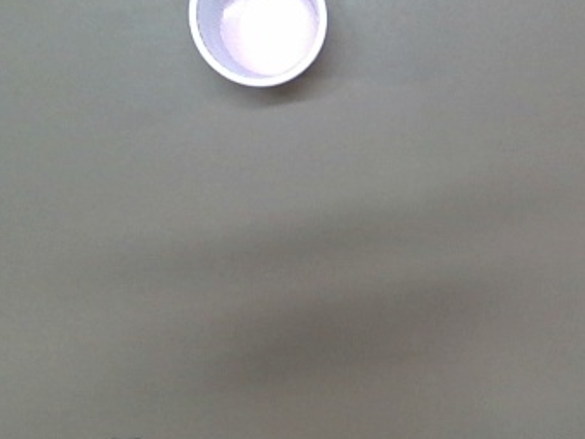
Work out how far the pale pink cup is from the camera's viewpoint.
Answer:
Approx. 531 mm.
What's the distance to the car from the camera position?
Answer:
No car visible.
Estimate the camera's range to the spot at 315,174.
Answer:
Approx. 564 mm.
